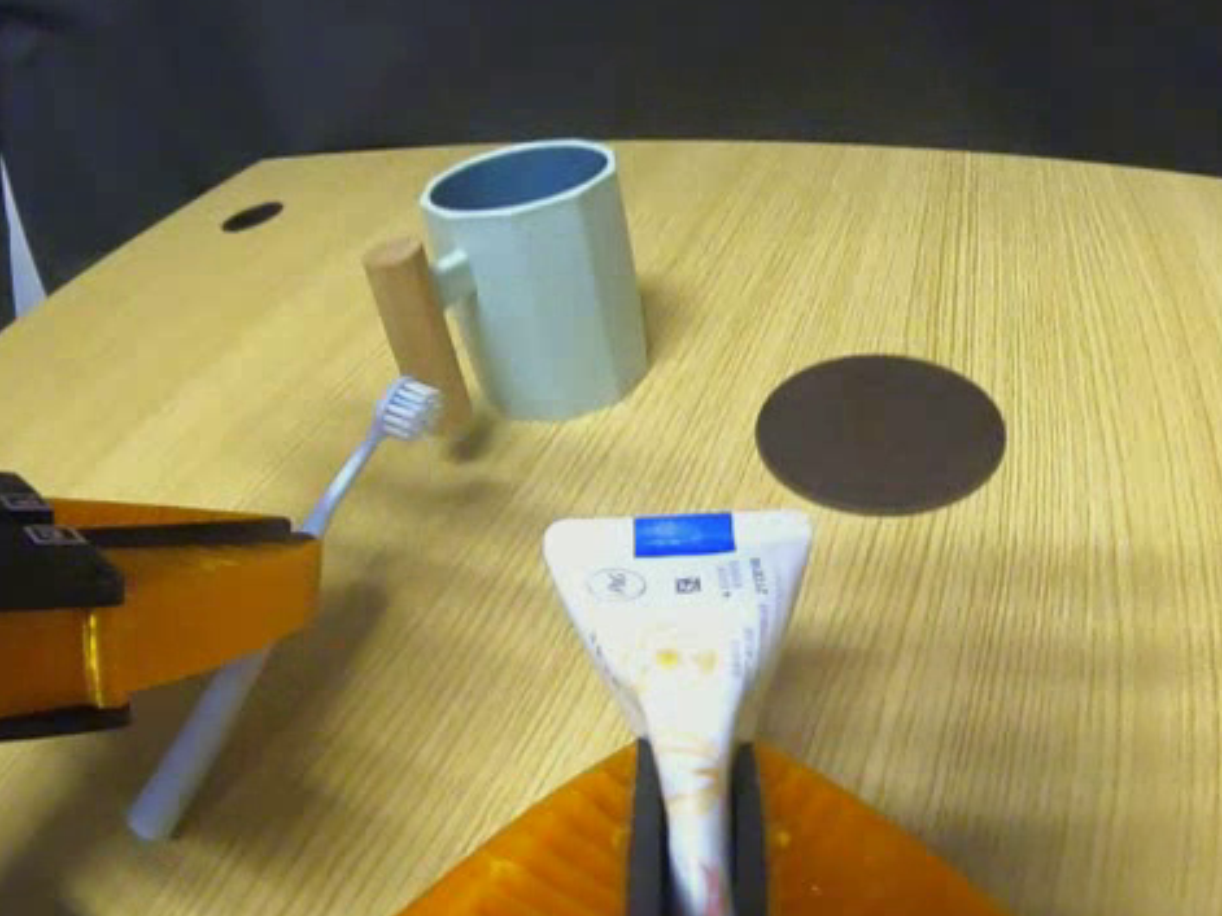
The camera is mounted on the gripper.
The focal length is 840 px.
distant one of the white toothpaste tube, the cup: cup
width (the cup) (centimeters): 10
